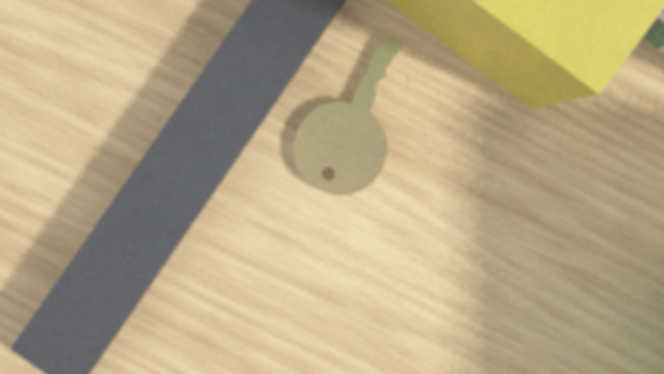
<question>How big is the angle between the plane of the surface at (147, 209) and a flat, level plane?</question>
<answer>Approximately 0°.</answer>
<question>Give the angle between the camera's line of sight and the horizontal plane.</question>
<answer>Approximately 88°.</answer>
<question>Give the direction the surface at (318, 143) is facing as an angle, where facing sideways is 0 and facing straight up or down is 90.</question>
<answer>Approximately 90°.</answer>
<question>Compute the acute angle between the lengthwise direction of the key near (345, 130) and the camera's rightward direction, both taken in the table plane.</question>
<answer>Approximately 83°.</answer>
